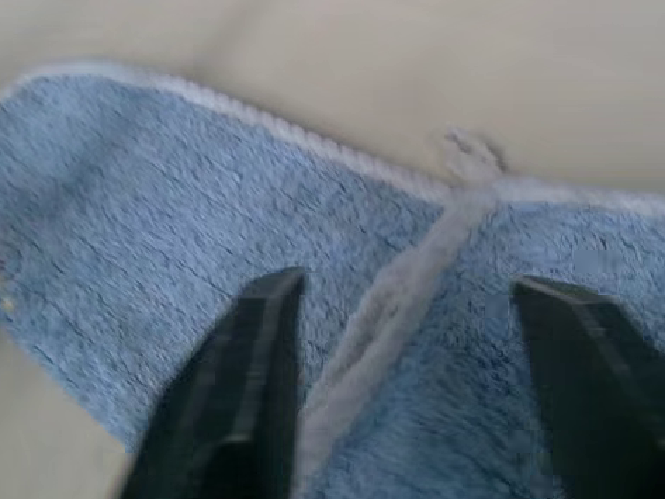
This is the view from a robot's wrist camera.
In three-dimensional space, how far apart are pixel (x=356, y=234) and pixel (x=585, y=331), in mm? Digits only.
86

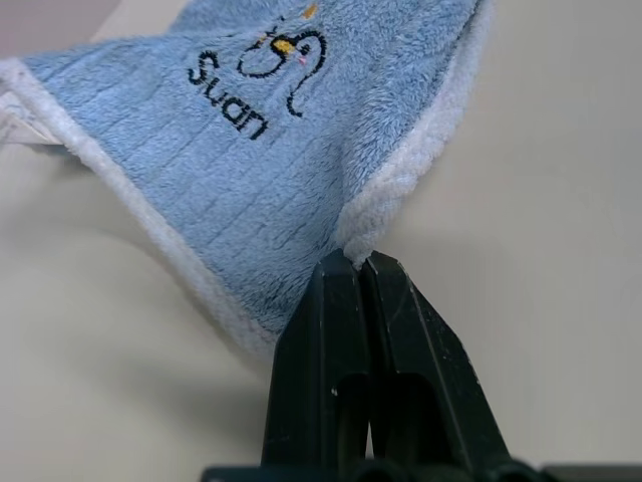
In three-dimensional space, how far apart are pixel (x=209, y=353) and pixel (x=302, y=265), in mm? Digits only.
36

